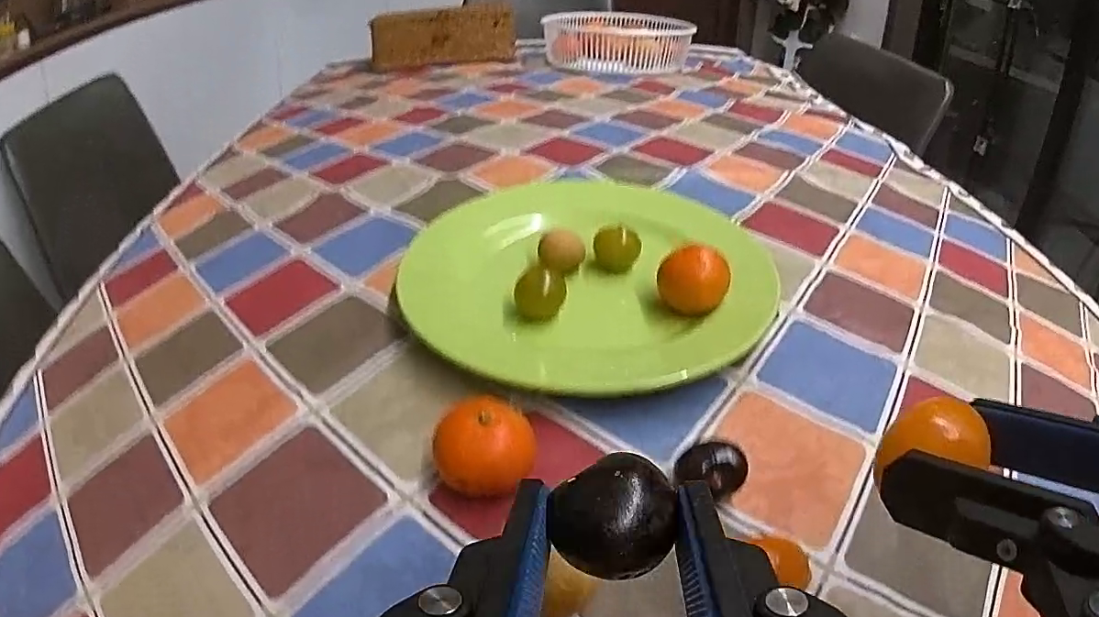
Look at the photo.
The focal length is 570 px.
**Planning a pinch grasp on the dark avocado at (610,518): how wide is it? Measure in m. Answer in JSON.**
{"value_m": 0.028}

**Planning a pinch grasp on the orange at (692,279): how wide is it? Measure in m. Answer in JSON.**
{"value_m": 0.039}

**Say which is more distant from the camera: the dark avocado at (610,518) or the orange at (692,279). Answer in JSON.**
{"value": "orange"}

